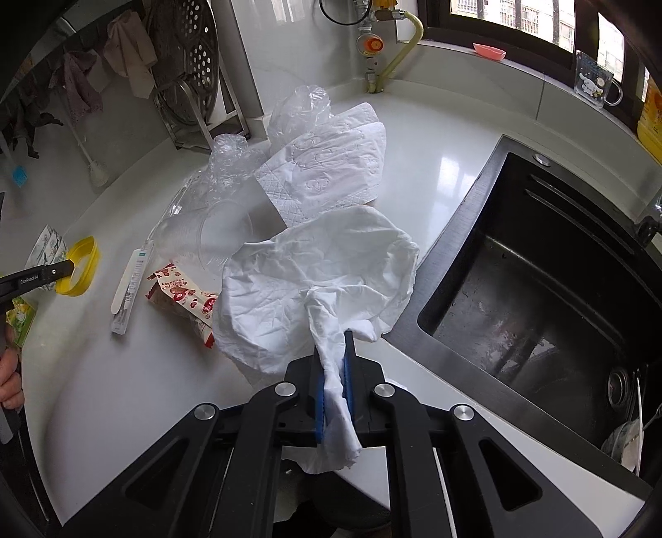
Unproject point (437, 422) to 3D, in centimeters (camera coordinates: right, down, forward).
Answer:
(3.3, 4.4, 6.6)

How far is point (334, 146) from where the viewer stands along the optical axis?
0.23 metres

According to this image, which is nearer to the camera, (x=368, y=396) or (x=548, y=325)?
(x=368, y=396)

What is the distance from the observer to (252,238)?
0.810ft

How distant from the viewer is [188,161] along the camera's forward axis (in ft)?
1.30

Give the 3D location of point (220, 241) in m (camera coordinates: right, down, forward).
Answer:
(-0.120, -0.043, 0.252)

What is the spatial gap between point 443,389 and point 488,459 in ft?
0.36

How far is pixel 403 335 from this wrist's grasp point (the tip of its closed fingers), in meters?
0.07

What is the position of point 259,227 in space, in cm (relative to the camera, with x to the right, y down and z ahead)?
(-7.7, -5.8, 25.5)

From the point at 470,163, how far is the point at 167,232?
1.282 ft

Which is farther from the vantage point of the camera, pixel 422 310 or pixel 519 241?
pixel 519 241

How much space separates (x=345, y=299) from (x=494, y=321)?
358mm

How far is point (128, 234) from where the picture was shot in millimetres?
304

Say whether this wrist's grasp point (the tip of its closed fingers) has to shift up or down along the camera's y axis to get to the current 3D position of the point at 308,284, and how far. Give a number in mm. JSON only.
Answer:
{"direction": "up", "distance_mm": 36}

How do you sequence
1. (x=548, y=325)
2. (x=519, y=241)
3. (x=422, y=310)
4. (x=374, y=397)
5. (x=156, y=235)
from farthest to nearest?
(x=519, y=241) → (x=548, y=325) → (x=156, y=235) → (x=422, y=310) → (x=374, y=397)

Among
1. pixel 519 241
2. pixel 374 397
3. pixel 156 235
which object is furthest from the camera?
pixel 519 241

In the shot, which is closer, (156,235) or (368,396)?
(368,396)

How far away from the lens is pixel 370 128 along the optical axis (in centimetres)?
24.2

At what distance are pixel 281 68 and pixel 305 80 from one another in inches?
2.46

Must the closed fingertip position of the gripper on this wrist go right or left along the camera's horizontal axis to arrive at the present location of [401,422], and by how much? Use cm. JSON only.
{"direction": "right", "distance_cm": 1.8}

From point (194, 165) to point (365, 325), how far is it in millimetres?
435

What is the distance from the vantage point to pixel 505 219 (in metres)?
0.39

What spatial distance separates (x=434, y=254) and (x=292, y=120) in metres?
0.21

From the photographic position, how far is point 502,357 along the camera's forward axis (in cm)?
33.0

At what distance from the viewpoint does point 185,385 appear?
0.564 feet

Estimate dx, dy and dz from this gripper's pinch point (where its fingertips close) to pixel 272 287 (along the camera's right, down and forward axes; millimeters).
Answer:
(-34, -34, 9)

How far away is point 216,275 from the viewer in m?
0.23
